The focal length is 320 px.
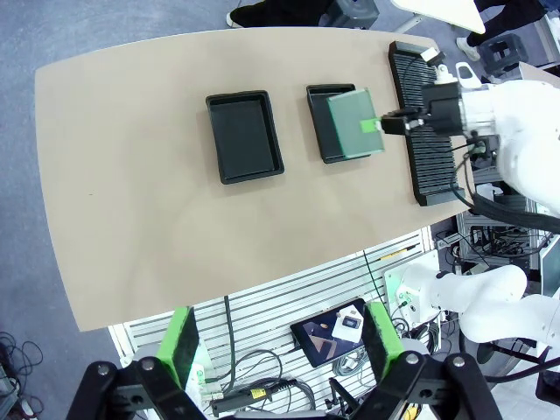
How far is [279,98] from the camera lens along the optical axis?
697 mm

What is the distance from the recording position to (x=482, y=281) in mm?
720

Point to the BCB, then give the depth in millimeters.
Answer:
[353, 124], 549 millimeters

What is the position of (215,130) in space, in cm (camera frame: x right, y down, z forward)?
(-13.2, -17.0, 62.2)

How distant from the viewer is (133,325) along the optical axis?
28.11 inches

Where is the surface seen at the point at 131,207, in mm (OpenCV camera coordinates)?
(-301, -12, 591)

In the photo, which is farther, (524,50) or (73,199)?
(524,50)

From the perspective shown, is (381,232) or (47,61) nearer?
(381,232)

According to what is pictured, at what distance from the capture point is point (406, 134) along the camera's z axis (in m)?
0.458

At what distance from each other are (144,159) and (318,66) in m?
0.476

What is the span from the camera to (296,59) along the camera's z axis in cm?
71.1

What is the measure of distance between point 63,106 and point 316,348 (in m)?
0.846

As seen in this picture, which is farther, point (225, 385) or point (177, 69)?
point (225, 385)

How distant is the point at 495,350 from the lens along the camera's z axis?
217.4 centimetres

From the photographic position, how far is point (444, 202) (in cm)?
81.2

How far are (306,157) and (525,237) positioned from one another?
6.828ft

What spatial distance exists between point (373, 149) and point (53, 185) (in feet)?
2.091

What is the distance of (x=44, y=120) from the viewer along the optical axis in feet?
1.697
